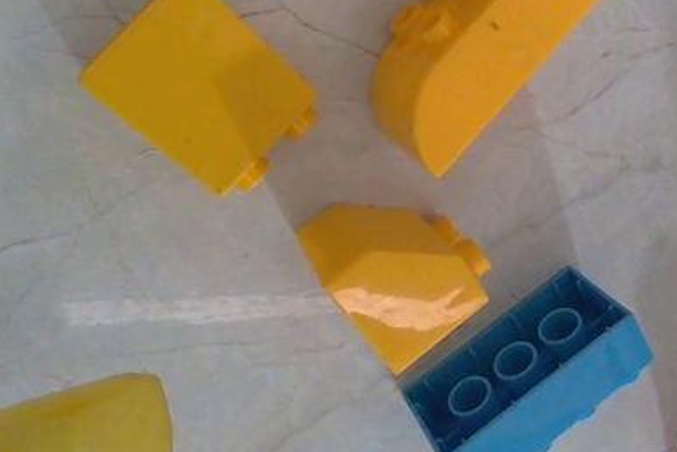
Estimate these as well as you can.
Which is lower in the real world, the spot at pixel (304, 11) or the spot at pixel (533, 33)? The one that's lower is the spot at pixel (304, 11).
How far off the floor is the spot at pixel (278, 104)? The spot at pixel (278, 104) is 1.5 centimeters above the floor.
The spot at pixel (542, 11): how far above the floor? Relative to the floor, the height of the spot at pixel (542, 11) is 3.1 centimeters.
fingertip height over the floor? The fingertips are 9.0 centimeters off the floor.
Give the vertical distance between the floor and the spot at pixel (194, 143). The spot at pixel (194, 143) is 1.6 centimeters above the floor.
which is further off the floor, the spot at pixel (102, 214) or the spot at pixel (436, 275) Of the spot at pixel (102, 214) and the spot at pixel (436, 275), the spot at pixel (436, 275) is higher.
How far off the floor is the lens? The lens's height over the floor is 16.4 centimeters.
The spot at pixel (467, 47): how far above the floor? Relative to the floor, the height of the spot at pixel (467, 47) is 3.1 centimeters.
